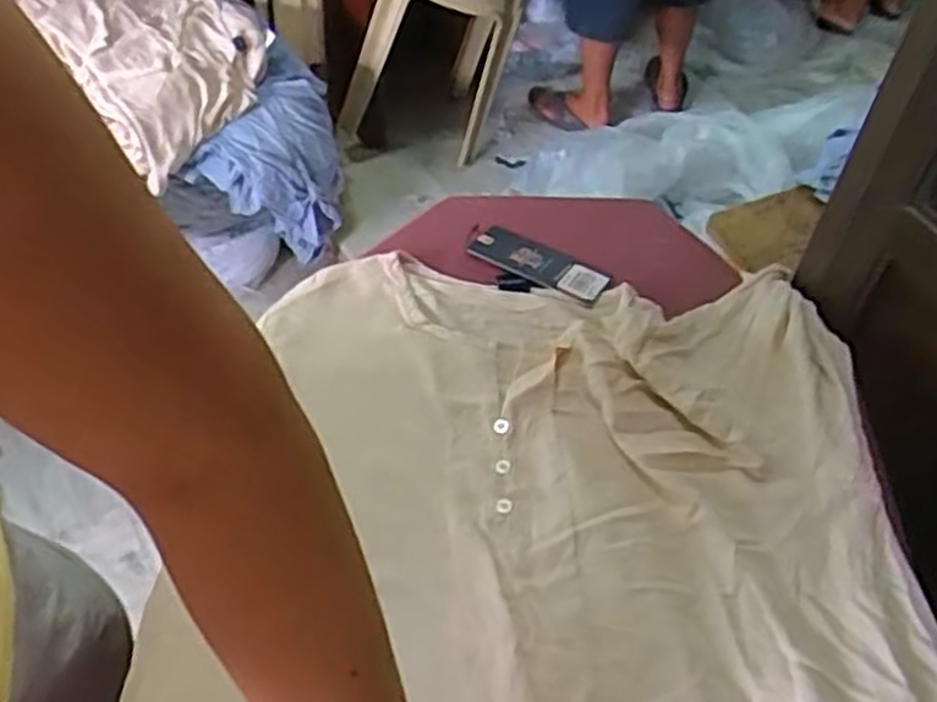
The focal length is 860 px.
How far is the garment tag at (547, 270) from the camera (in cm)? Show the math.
Endpoints: (471, 237), (604, 292)
Real span: about 12.0 cm
Span in the image = sqrt((604 - 471)^2 + (292 - 237)^2) = 144 px
Distance = focal length * real span / span in the image = 860 * 12.0 / 144 = 71.7 cm
